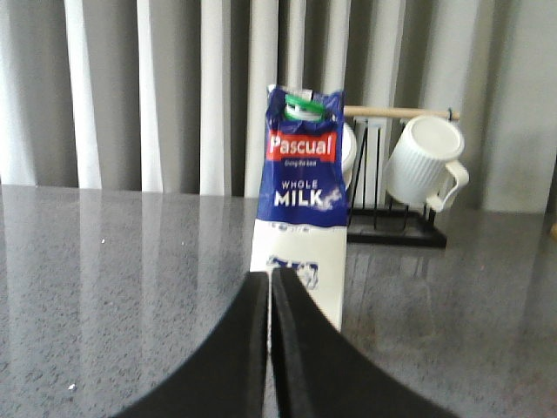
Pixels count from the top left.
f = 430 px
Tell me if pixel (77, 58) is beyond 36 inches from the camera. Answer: Nope
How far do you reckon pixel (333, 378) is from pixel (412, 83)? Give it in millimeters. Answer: 760 millimeters
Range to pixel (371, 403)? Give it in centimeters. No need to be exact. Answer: 6 centimeters
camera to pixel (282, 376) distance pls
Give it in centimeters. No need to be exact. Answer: 8 centimeters
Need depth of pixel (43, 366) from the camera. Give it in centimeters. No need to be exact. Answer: 31 centimeters
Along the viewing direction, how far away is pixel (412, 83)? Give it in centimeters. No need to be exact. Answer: 76 centimeters
